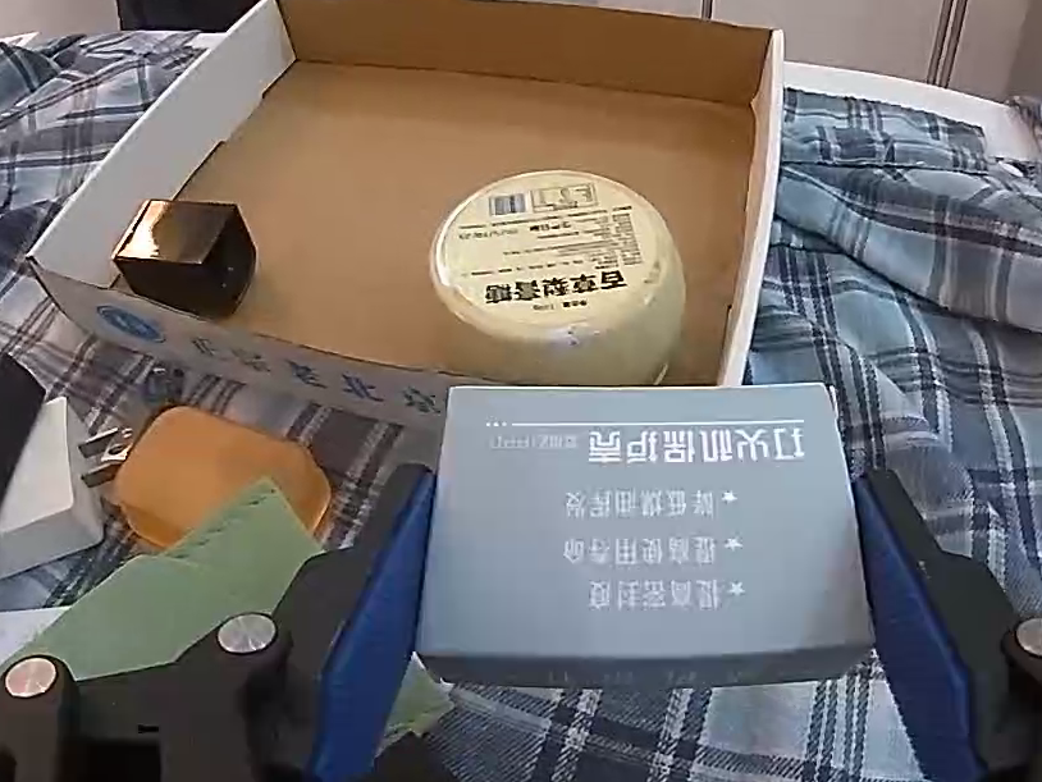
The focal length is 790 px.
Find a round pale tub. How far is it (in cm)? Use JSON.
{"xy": [558, 269], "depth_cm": 20.3}
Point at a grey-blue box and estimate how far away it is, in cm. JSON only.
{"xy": [641, 531], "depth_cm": 10.5}
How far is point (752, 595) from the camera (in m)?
0.099
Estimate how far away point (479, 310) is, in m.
0.192
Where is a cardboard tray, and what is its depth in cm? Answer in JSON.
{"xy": [757, 218], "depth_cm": 22.6}
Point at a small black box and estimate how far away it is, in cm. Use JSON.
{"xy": [184, 256], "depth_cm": 22.7}
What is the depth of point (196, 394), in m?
0.224
